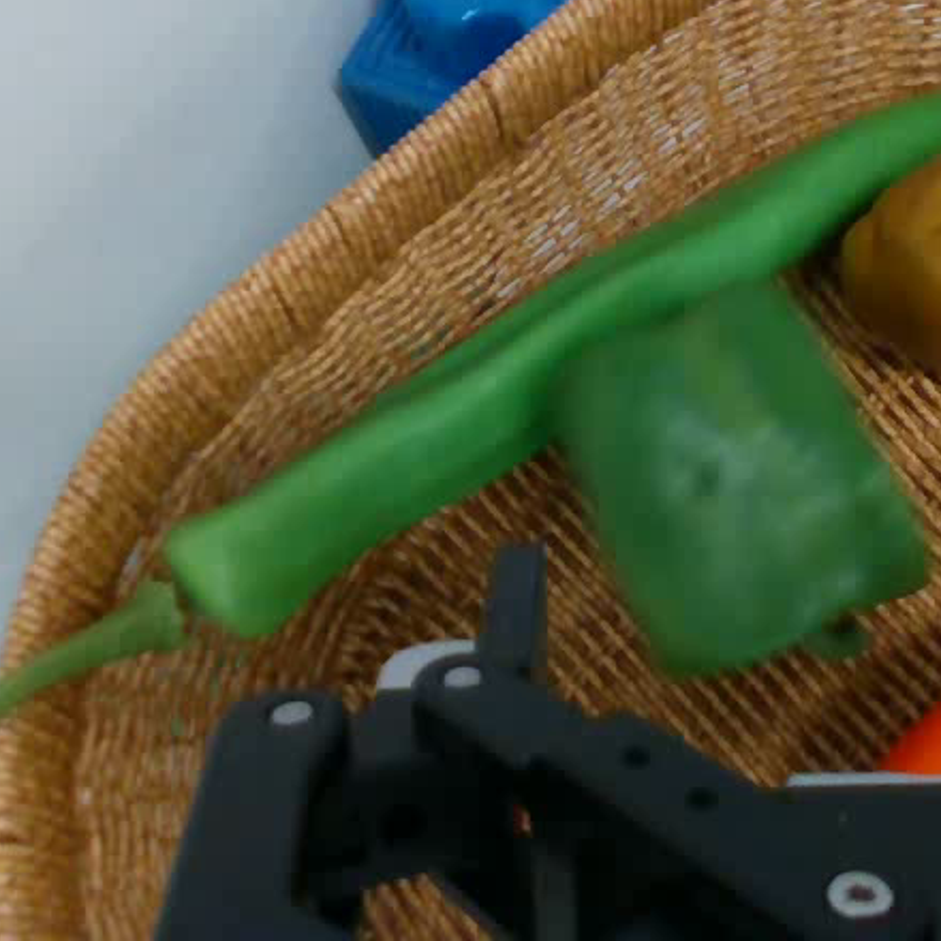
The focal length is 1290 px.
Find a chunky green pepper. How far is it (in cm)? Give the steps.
Pixel: (756, 522)
Edges: (661, 325), (808, 639)
Apparent span = √((808 − 661)² + (639 − 325)²) = 347 px
True span ≈ 7.8 cm
Depth = focal length × true span ÷ apparent span = 1290 × 7.8 ÷ 347 = 29.0 cm
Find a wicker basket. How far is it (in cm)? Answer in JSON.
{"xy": [751, 31], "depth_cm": 33.9}
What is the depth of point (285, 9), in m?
0.510
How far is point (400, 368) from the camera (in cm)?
33.4
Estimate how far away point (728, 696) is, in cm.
32.1
